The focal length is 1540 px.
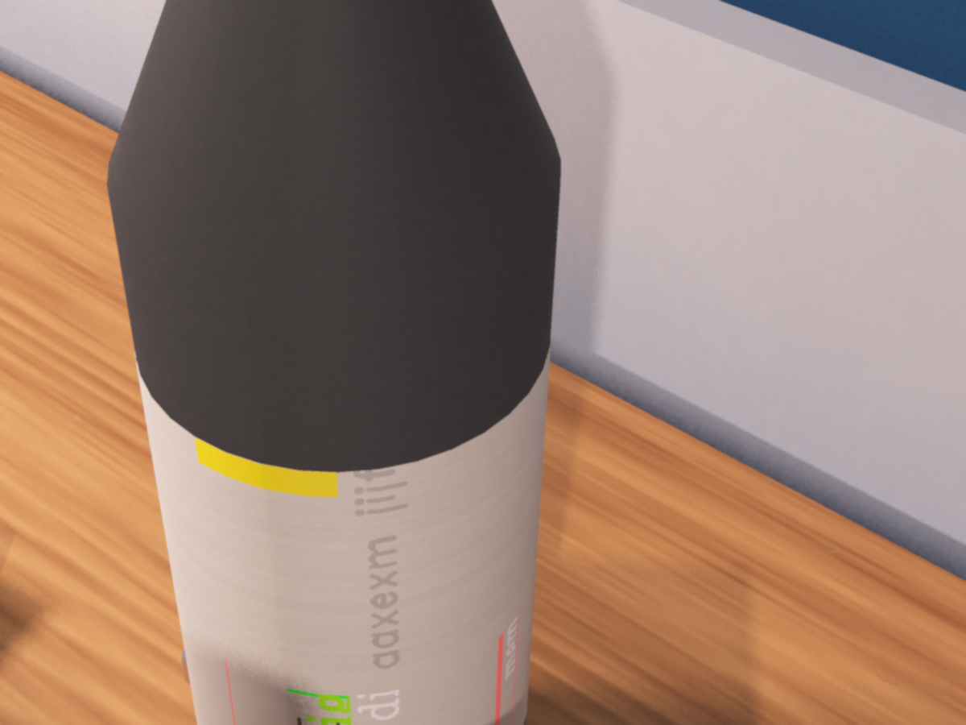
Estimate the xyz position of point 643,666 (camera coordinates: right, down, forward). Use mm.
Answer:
(43, 81, 412)

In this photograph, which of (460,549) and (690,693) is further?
(690,693)

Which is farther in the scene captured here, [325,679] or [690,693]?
[690,693]

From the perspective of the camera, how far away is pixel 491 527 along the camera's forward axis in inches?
11.03

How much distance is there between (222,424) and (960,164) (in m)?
0.242

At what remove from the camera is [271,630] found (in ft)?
0.933

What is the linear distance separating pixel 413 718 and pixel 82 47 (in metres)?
0.438

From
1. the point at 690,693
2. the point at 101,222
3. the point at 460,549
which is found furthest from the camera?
the point at 101,222

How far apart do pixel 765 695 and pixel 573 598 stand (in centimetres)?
5.9

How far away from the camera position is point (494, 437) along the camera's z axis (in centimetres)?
26.5

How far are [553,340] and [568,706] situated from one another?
184 mm

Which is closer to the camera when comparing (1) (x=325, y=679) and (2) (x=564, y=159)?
(1) (x=325, y=679)

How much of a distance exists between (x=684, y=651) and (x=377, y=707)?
14.1 centimetres

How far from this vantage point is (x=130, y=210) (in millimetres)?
242

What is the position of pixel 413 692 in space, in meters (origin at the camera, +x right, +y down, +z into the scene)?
(-0.013, 0.064, 0.297)

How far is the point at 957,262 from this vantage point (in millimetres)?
429

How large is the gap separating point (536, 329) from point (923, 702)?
202 mm

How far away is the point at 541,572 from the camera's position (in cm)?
43.6

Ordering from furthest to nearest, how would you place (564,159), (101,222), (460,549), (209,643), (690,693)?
(101,222) > (564,159) > (690,693) > (209,643) > (460,549)

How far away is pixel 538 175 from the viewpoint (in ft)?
0.810

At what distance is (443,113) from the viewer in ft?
0.749

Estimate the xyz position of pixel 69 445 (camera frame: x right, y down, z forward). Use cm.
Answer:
(-12.7, 2.6, 47.1)

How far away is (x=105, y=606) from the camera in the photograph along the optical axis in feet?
1.390
